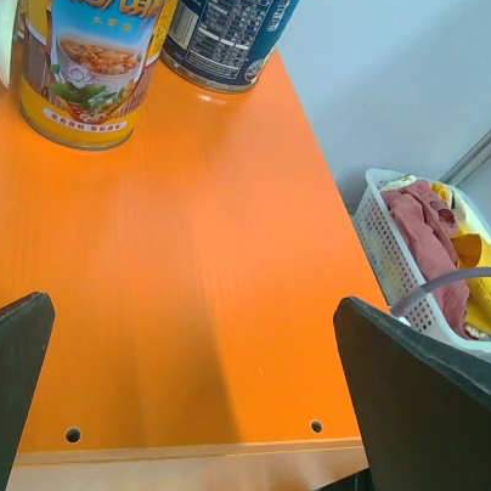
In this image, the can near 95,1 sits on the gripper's left.
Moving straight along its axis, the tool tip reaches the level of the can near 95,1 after 5 inches.
